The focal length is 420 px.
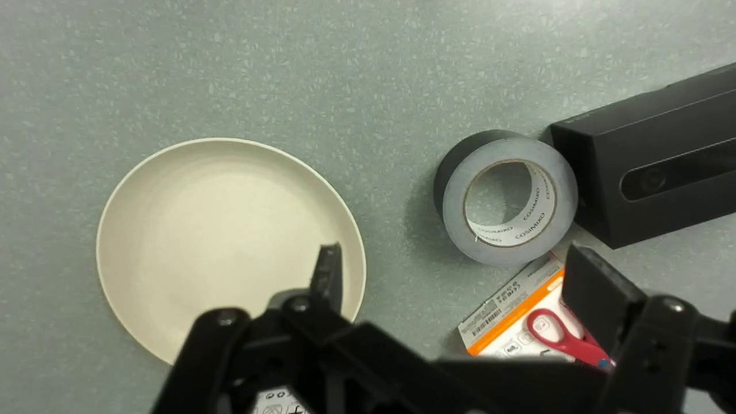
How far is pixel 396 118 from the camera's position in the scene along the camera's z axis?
0.395m

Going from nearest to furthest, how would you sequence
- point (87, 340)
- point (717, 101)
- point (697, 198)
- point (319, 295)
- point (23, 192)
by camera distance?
point (319, 295) < point (717, 101) < point (697, 198) < point (23, 192) < point (87, 340)

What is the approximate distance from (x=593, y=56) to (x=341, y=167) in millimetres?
250

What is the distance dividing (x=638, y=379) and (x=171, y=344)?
454 millimetres

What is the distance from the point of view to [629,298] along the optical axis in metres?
0.124

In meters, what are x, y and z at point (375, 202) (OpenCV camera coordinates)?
(0.006, -0.006, 0.420)

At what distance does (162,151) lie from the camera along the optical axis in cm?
36.9

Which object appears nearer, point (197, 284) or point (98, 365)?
point (197, 284)

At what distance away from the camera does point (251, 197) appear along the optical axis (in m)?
0.411

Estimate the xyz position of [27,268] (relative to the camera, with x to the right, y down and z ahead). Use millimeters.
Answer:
(-352, 62, 435)

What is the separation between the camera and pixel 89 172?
0.407 meters

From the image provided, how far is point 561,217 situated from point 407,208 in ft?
0.459

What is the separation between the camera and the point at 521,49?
0.377 metres

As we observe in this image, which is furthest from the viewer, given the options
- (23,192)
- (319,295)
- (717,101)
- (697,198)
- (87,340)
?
(87,340)

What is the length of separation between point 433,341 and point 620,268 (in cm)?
20.9

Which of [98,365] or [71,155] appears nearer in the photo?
[71,155]

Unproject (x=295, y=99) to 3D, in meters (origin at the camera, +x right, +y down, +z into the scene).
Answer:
(-0.069, -0.101, 0.389)

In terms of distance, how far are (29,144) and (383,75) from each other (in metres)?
0.338

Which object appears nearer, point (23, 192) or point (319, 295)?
point (319, 295)

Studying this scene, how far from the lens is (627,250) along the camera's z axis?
1.409 ft

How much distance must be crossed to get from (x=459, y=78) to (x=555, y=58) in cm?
8.7

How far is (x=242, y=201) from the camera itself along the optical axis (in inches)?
16.23

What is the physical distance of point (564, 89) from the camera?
0.386 metres
